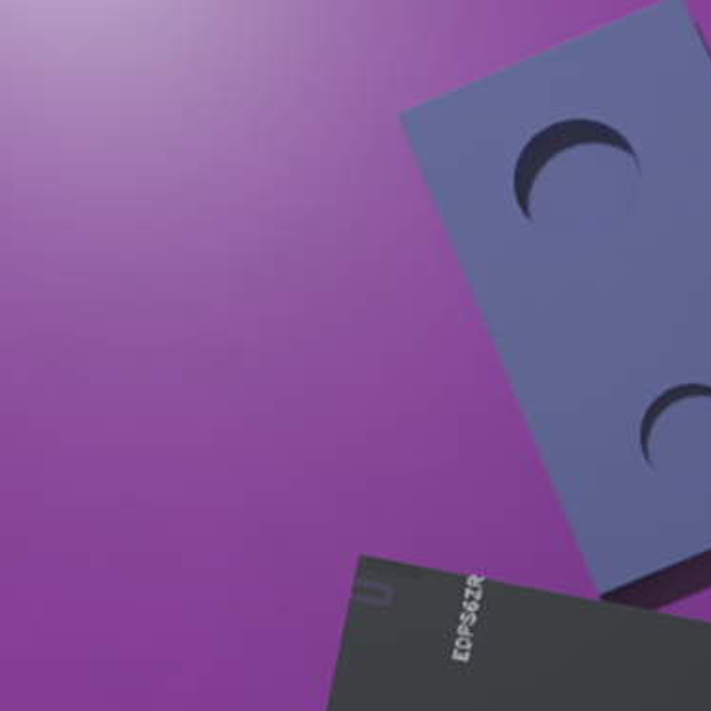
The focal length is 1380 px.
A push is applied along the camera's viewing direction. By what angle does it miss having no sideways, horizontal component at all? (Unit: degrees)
17
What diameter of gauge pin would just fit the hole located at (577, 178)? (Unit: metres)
0.045
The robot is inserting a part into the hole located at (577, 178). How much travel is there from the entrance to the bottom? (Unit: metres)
0.008
